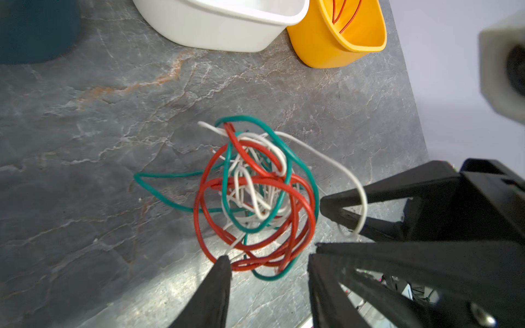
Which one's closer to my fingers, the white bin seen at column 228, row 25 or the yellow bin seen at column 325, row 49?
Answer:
the white bin
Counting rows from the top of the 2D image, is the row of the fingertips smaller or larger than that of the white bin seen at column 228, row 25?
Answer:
larger
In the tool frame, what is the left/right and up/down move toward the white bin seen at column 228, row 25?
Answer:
left: 2.8 cm, then up: 11.3 cm
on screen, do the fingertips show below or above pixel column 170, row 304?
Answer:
above
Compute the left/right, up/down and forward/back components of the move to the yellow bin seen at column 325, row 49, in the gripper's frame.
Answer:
right: 7.7 cm, then up: 10.1 cm, then forward: 20.0 cm
